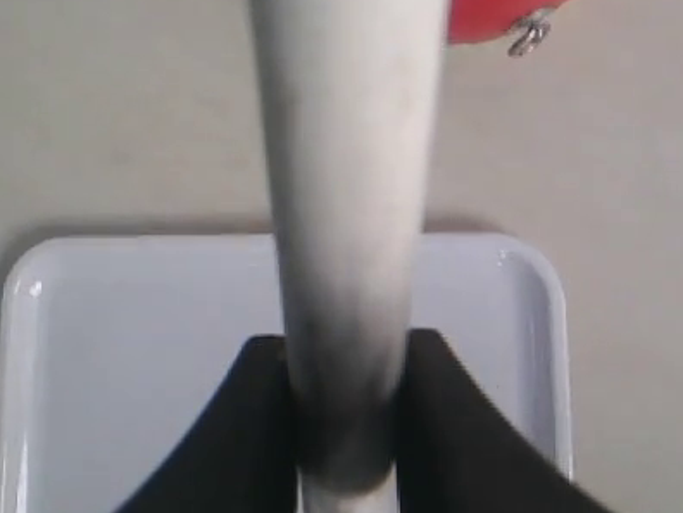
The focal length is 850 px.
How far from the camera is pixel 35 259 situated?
41.3 cm

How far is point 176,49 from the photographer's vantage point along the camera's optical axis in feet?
1.35

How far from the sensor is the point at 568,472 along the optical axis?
1.227 feet

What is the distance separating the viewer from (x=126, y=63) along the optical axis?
0.42 metres

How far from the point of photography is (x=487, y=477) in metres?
0.08

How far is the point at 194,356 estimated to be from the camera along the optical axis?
1.330 feet

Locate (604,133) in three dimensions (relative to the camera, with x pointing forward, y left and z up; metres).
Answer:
(0.378, -0.117, 0.055)

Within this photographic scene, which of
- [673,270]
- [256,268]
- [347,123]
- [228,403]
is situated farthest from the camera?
[256,268]

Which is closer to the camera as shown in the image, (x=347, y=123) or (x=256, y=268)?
(x=347, y=123)

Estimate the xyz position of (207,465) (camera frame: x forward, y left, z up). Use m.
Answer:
(0.086, 0.013, -0.020)

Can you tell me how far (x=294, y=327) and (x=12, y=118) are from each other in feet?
1.23

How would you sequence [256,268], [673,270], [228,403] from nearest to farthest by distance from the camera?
[228,403] < [673,270] < [256,268]

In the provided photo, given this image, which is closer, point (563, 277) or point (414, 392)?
point (414, 392)

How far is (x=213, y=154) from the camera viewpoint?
40.8 centimetres

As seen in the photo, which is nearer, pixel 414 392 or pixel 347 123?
pixel 347 123

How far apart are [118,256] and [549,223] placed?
203 millimetres

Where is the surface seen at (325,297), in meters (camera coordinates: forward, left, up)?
(0.089, 0.002, -0.004)

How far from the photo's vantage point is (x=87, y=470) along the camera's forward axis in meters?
0.41

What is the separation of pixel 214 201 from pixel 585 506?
0.34 metres

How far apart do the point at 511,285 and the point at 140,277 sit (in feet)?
0.57

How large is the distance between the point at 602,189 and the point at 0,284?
290 mm

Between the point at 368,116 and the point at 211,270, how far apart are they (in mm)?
338

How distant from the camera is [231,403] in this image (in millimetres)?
98
